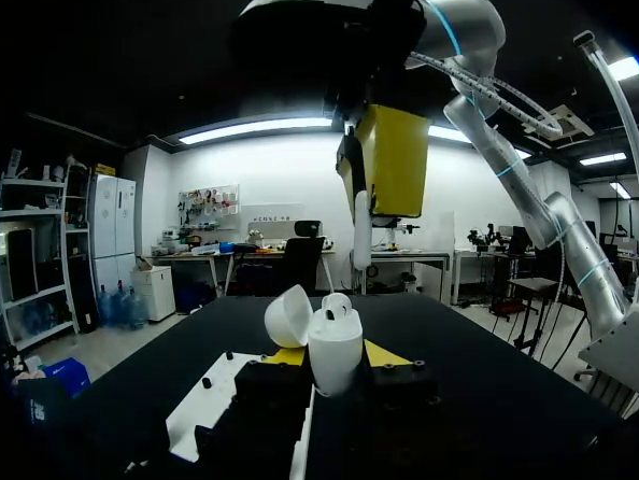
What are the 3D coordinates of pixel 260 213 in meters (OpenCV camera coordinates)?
(-0.847, -0.385, 3.197)

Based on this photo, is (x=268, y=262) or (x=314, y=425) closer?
(x=314, y=425)

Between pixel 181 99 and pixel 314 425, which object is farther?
pixel 181 99

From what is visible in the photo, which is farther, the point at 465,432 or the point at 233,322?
the point at 233,322

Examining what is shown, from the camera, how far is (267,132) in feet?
10.43

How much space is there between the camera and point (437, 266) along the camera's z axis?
2.40 m

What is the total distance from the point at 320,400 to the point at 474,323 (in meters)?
0.39

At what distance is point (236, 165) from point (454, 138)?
11.200ft

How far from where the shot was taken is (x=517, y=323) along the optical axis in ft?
5.40

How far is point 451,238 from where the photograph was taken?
2.55m

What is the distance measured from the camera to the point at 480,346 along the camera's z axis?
299 millimetres

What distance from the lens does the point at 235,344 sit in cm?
37.1

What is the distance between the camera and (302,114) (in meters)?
2.71

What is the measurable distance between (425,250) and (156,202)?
4228 mm

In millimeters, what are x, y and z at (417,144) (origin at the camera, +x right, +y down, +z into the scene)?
(34, -35, 71)

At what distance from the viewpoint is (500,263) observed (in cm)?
233.5

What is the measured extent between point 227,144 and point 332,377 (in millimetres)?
3866

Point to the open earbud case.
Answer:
(337,348)
